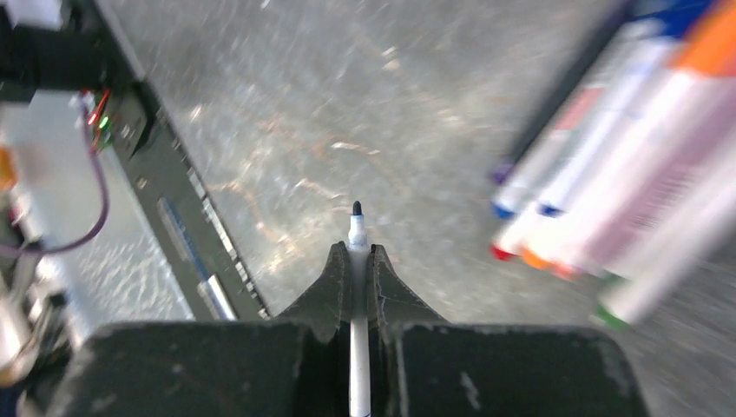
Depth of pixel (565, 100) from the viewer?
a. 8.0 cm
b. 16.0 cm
b
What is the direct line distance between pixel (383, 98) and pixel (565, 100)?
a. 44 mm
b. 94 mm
b
